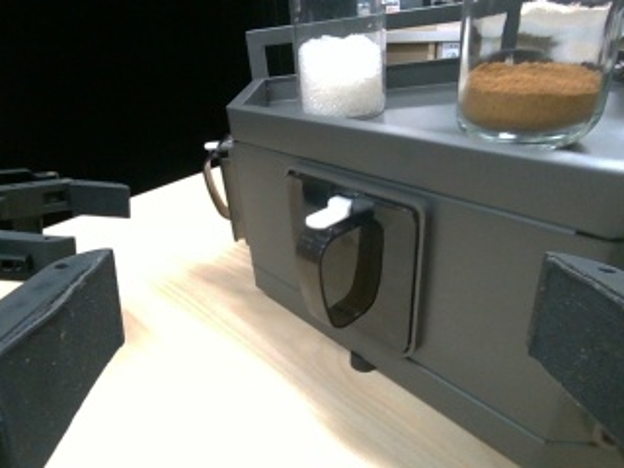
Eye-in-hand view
does point (194, 426) exceed 31 cm in distance from the camera
True or false?
Answer: false
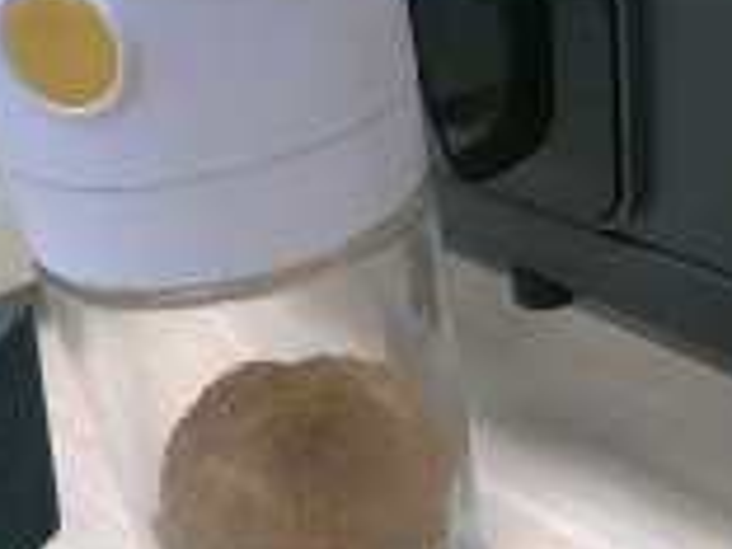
does point (204, 288) exceed 20 cm in distance from the camera
True or false?
Answer: false
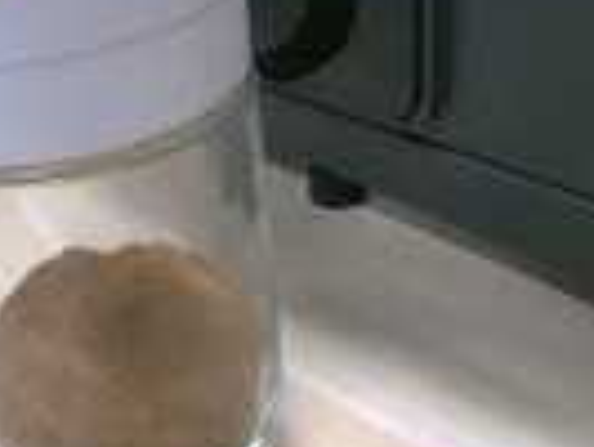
does point (560, 333) exceed 39 cm in distance from the camera
True or false?
Answer: false
